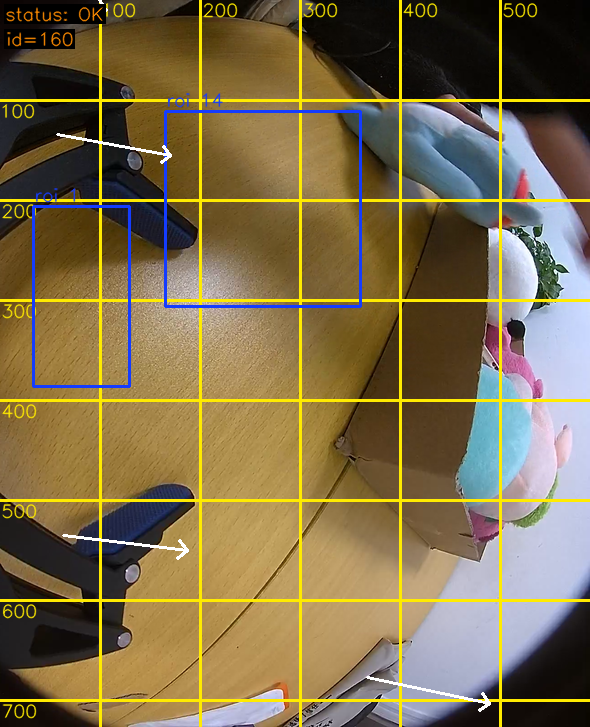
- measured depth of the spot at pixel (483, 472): 5.8 inches.
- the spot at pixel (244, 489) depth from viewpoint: 5.3 inches.
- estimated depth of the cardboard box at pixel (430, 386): 5.7 inches.
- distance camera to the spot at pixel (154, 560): 4.0 inches.
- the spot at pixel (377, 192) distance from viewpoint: 8.2 inches.
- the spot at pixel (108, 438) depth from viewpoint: 3.7 inches.
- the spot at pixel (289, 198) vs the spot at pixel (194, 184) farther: The spot at pixel (289, 198).
